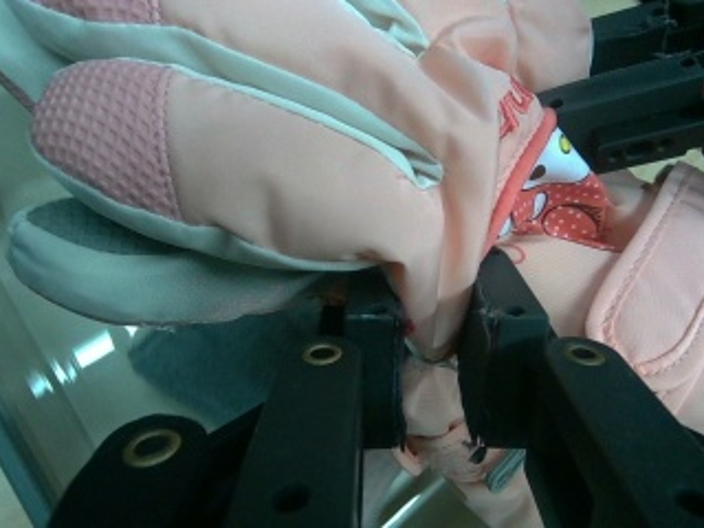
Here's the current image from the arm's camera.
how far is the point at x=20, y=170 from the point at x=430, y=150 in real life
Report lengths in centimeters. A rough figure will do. 23 centimeters
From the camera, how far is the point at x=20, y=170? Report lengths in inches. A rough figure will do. 9 inches
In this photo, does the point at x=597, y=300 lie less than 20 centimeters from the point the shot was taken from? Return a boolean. true
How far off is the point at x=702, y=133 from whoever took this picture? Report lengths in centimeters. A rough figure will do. 10 centimeters
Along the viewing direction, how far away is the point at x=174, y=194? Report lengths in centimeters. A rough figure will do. 7 centimeters
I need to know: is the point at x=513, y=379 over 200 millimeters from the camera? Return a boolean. false
